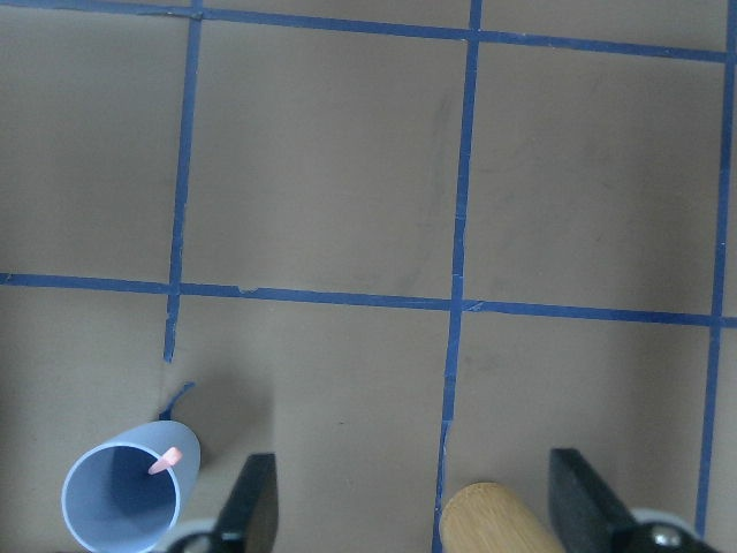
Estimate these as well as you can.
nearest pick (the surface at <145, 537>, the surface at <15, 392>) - the surface at <145, 537>
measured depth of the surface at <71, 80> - 458 mm
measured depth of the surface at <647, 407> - 480 mm
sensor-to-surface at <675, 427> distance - 481 mm
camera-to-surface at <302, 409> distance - 467 mm
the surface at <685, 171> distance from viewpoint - 480 mm
